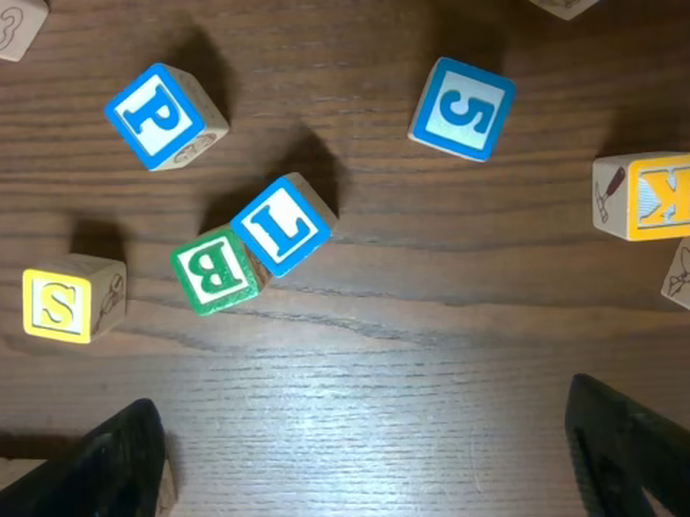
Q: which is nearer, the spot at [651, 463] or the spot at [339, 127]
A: the spot at [651, 463]
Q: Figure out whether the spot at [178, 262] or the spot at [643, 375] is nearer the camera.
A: the spot at [178, 262]
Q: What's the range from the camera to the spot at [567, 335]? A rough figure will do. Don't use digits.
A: twenty-two centimetres
